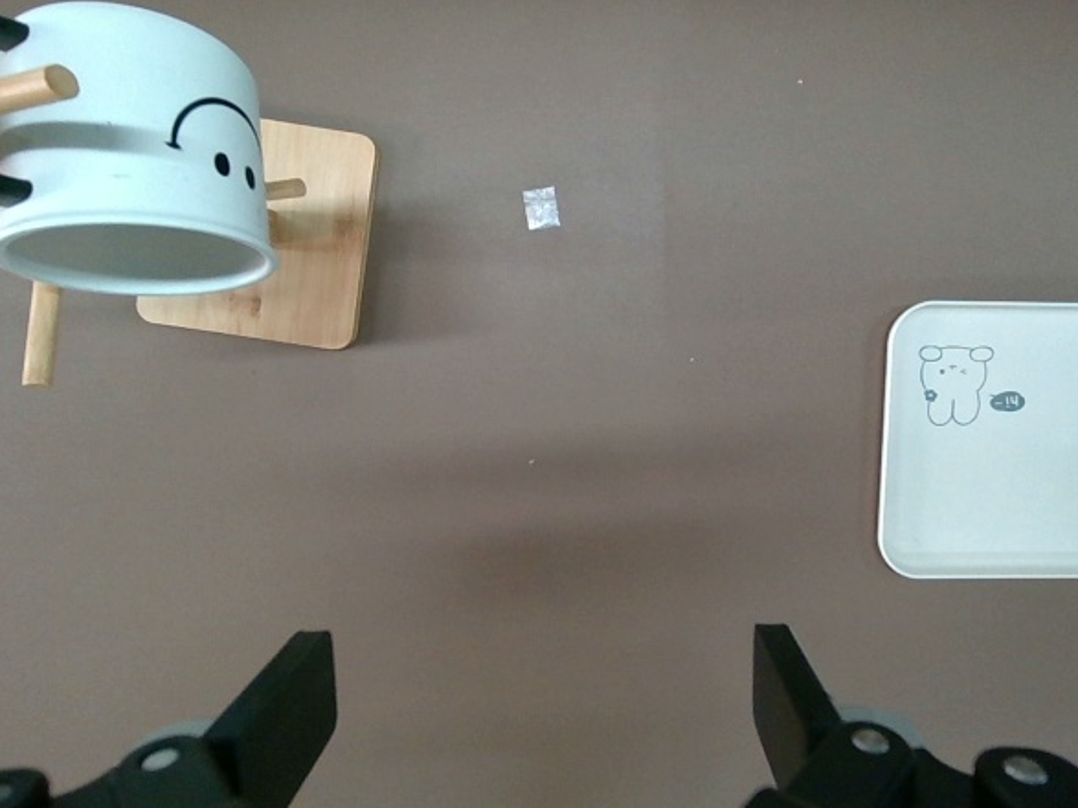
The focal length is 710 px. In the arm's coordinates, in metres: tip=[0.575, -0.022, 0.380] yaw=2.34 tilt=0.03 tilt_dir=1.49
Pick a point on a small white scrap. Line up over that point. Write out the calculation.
Small white scrap: at (540, 202)
Where the gripper would land: (572, 402)
Gap right in the image ≈ -0.021 m
Gap up in the image ≈ 0.152 m
Image right, in the arm's axes = (cos(yaw), sin(yaw)) = (cos(2.34), sin(2.34)) = (-0.696, 0.718)
Image up, in the arm's axes = (-sin(yaw), cos(yaw)) = (-0.718, -0.696)
Move = gap right * image right + gap up * image up = -0.021 * (-0.696, 0.718) + 0.152 * (-0.718, -0.696) = (-0.095, -0.121) m
Goal = tip + move = (0.575, -0.022) + (-0.095, -0.121) = (0.480, -0.143) m
Length of the move = sqrt((-0.095)^2 + (-0.121)^2) = 0.154 m
Lined up to begin with (within 0.02 m)? 0.154 >= 0.02, so no
